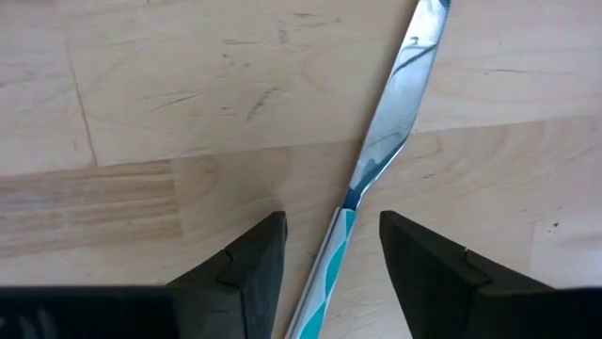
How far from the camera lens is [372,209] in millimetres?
120

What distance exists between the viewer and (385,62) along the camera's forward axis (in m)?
0.106

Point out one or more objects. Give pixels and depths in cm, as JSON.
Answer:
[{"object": "table knife", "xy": [377, 154], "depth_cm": 11.3}]

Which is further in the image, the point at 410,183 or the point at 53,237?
the point at 410,183

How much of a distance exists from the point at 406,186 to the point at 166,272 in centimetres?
9.6

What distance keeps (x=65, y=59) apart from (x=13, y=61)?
12mm

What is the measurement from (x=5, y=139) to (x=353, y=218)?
113 mm

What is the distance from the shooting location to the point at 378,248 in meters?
0.126

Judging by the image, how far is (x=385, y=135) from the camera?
0.369ft

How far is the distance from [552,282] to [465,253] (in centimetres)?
13.1

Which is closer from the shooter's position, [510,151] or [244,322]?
[244,322]

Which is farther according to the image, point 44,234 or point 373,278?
point 373,278

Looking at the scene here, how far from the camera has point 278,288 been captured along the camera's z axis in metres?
0.092

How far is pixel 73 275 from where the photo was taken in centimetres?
10.1

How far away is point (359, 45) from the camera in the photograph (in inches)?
4.02

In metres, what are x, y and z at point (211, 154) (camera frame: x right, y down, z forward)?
(-0.030, -0.005, 0.100)

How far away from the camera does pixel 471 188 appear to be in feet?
0.422

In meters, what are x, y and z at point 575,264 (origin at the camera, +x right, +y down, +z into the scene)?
(0.142, 0.048, 0.157)
